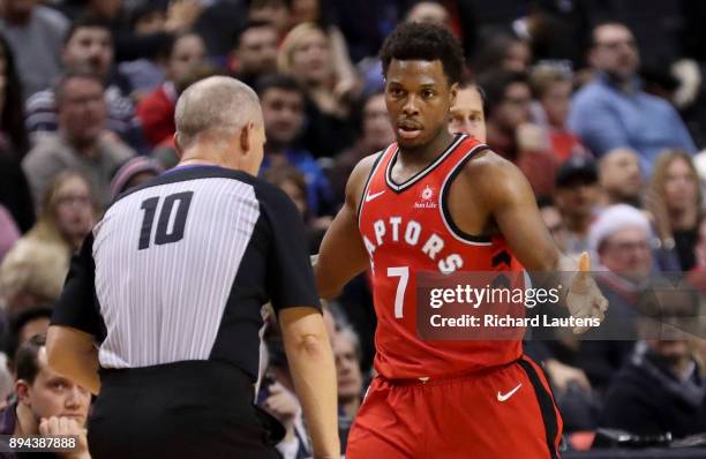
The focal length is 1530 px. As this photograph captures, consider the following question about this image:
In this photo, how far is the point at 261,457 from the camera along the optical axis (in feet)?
14.5

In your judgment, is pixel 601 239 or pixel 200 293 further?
pixel 601 239

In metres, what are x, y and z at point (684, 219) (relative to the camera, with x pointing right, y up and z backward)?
(2.30, 0.07, -10.62)

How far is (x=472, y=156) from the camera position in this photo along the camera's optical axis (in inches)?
207

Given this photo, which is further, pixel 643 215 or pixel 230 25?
pixel 230 25

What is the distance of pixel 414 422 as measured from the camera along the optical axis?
17.1 ft

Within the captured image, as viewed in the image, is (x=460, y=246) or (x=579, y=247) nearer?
(x=460, y=246)

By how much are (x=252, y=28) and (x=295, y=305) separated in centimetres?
677

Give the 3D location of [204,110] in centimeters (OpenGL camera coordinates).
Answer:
(-45, 36, -466)

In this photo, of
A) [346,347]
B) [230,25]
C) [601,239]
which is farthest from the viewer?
[230,25]

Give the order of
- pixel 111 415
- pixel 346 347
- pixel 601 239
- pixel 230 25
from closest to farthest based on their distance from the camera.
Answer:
pixel 111 415, pixel 346 347, pixel 601 239, pixel 230 25

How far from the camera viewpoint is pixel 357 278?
29.1 feet

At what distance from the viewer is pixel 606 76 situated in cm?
1234

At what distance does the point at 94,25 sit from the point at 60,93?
1457 millimetres

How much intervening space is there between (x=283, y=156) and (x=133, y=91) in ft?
6.63

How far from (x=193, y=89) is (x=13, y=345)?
287 cm

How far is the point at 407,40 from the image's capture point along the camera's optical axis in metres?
5.34

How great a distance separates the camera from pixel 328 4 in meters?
13.5

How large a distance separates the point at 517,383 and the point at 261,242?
124 centimetres

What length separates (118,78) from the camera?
11391 millimetres

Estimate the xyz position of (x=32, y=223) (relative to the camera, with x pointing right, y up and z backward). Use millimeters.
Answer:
(-1902, 38, -9102)

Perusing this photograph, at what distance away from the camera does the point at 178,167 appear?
466cm

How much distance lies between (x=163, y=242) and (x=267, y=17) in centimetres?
793
